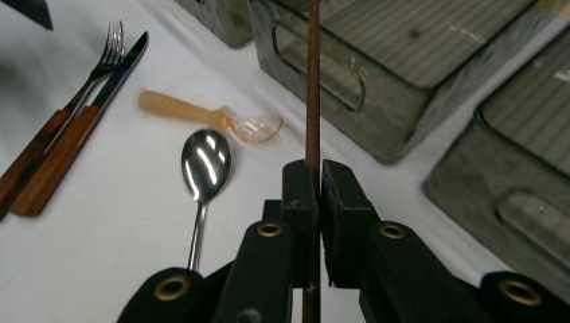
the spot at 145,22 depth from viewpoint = 31.6 centimetres
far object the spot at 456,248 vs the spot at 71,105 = The spot at 71,105
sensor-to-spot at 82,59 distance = 29.3 centimetres
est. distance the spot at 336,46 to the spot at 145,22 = 25.2 centimetres
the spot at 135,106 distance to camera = 25.3 centimetres
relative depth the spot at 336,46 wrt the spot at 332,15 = -12.7 centimetres
